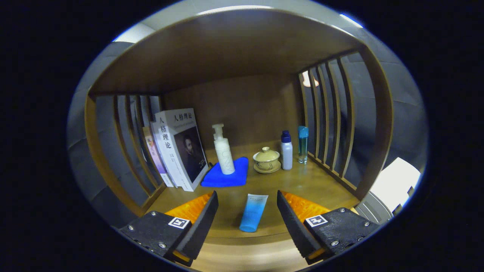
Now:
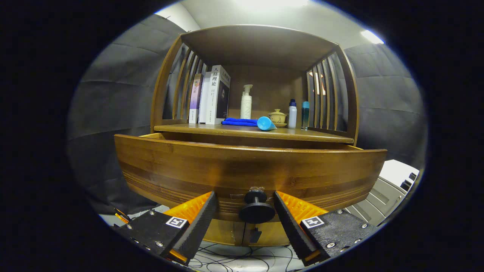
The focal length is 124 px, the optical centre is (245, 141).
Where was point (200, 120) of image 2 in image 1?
[177, 184]
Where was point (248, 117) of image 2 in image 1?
[231, 169]
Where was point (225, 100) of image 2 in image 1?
[195, 149]
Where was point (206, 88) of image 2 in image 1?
[163, 150]
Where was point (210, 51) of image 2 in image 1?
[148, 85]
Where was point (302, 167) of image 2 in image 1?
out of view
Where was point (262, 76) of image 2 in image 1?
[236, 95]
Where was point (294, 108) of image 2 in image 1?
[288, 145]
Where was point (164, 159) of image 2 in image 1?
out of view
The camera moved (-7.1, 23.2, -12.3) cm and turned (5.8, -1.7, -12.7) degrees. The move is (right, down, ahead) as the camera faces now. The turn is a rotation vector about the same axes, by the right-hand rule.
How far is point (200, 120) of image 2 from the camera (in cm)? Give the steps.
In image 1: (177, 184)
Lens distortion: too large to triangulate
Estimated depth ≈ 43.9 cm
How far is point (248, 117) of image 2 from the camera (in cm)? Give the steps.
In image 1: (231, 169)
Lens distortion: too large to triangulate
Estimated depth ≈ 49.1 cm
